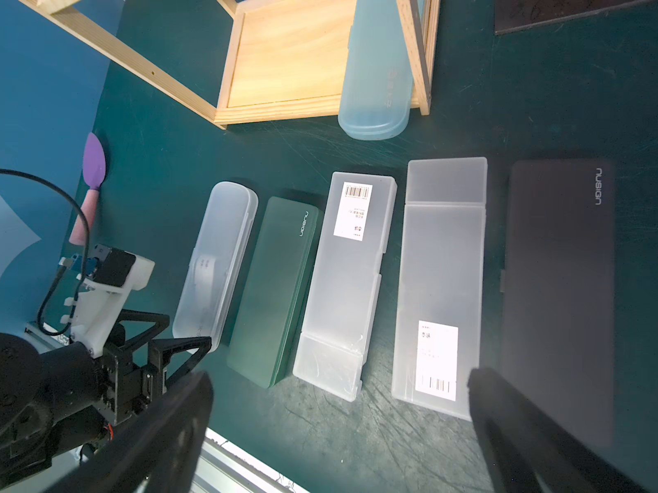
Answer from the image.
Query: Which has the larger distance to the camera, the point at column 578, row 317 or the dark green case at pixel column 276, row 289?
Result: The dark green case at pixel column 276, row 289, it's more distant.
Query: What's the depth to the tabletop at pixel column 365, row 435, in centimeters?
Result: 28.4 centimeters, roughly.
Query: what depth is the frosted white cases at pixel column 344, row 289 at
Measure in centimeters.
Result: Estimated at 29.1 centimeters.
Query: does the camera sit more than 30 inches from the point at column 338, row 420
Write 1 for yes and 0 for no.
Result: 0
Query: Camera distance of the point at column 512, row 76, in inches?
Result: Roughly 10.5 inches from the viewpoint.
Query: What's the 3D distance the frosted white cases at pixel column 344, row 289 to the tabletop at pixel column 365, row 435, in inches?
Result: About 5.4 inches apart.
